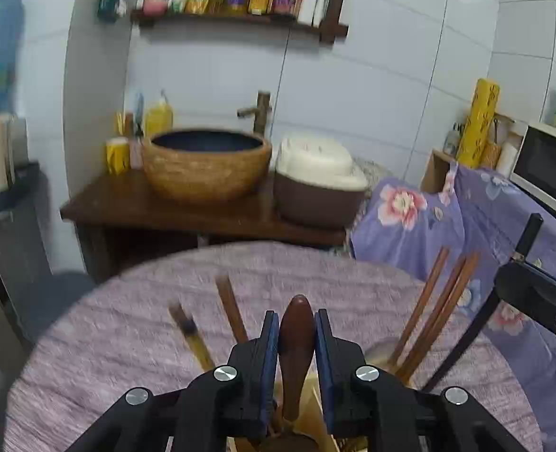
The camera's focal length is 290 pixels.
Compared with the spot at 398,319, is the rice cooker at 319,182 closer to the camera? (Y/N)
N.

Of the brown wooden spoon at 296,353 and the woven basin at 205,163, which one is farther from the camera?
The woven basin.

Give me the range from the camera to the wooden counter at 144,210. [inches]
Roughly 26.9in.

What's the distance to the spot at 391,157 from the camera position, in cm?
Roughly 113.2cm.

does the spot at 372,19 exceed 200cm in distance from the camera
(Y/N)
N.

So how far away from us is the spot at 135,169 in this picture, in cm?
Roughly 92.1cm.

